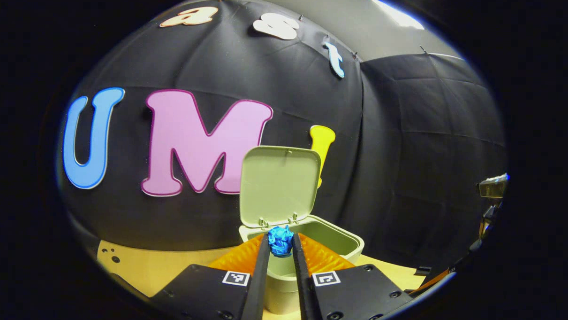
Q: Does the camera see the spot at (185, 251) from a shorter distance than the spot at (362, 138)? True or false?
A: true
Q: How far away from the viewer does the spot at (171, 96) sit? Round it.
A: approx. 0.25 m
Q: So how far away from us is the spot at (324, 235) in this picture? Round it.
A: approx. 0.30 m
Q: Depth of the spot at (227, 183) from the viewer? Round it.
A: approx. 0.38 m
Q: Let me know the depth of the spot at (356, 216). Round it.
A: approx. 0.68 m
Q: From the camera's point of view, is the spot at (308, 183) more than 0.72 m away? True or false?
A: false
